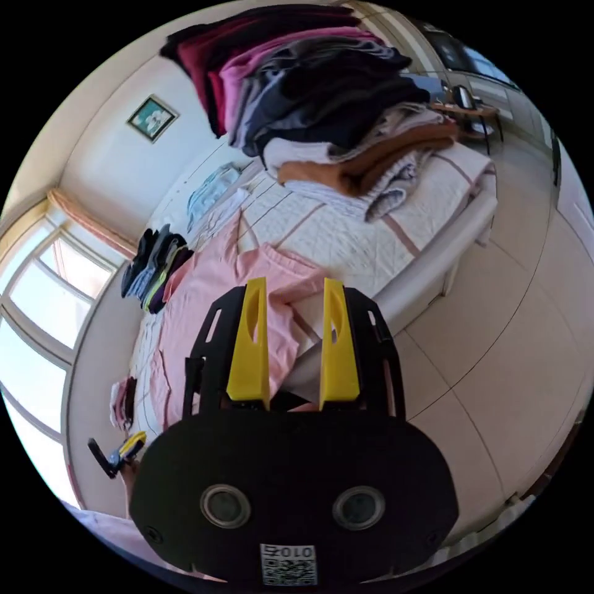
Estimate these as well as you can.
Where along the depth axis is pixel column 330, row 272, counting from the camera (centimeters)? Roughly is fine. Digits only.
24

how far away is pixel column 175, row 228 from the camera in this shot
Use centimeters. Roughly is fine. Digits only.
183

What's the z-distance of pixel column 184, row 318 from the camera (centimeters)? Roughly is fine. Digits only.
46

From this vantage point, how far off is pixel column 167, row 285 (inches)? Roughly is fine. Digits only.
28

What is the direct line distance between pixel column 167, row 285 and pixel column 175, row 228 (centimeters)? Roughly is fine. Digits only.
175

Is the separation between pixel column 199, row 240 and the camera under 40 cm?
No

